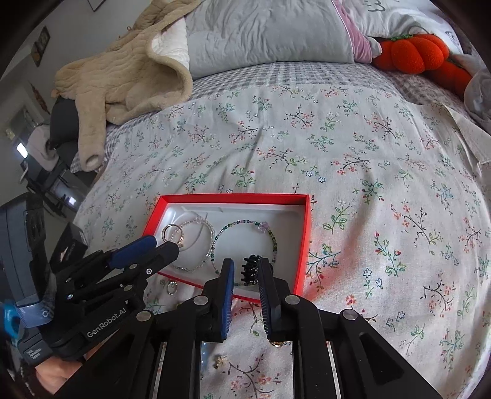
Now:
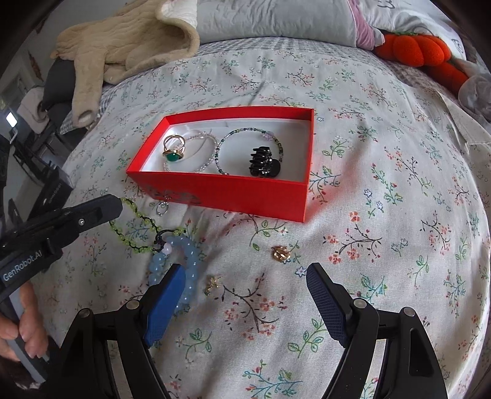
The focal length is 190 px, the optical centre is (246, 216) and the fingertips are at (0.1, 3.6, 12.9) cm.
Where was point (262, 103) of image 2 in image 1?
[260, 166]
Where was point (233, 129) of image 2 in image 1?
[228, 220]
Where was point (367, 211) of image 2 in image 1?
[364, 292]
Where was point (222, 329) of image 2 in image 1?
[228, 395]
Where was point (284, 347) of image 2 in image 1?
out of view
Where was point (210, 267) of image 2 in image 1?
[217, 348]
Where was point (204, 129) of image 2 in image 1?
[200, 213]
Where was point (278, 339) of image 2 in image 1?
out of view
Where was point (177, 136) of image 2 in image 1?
[175, 225]
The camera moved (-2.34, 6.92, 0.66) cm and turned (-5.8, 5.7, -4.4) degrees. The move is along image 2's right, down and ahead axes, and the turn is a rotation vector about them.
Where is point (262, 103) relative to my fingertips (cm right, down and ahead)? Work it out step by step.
In image 1: (260, 166)
Lens distortion: too large to triangulate
Depth ≈ 24.7 cm
Right of the camera ≈ 2.5 cm
Down from the camera ≈ -16.9 cm
Offset = (right, down, depth) - fingertips = (2.5, -16.9, 24.7) - (0.1, 3.6, 12.9) = (2.4, -20.5, 11.8) cm
Between the fingers? no
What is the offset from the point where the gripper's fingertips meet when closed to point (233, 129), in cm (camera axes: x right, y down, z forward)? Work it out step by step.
In image 1: (228, 220)
Lens distortion: too large to triangulate
Depth ≈ 18.3 cm
Right of the camera ≈ -1.3 cm
Down from the camera ≈ -9.1 cm
Offset = (right, down, depth) - fingertips = (-1.3, -9.1, 18.3) - (0.1, 3.6, 12.9) = (-1.4, -12.7, 5.4) cm
Between the fingers? no
